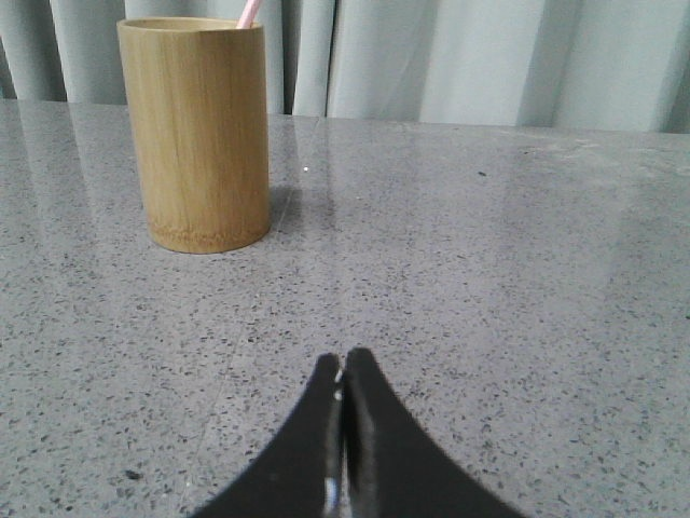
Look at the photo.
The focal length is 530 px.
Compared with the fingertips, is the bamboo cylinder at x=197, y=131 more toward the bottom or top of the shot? The bamboo cylinder at x=197, y=131 is nearer the top of the shot than the fingertips.
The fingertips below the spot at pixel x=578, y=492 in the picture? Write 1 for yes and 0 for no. 0.
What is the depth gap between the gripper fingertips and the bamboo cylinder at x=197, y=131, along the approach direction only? Something like 19.8 cm.
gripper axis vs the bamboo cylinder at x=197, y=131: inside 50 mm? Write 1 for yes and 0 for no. 0
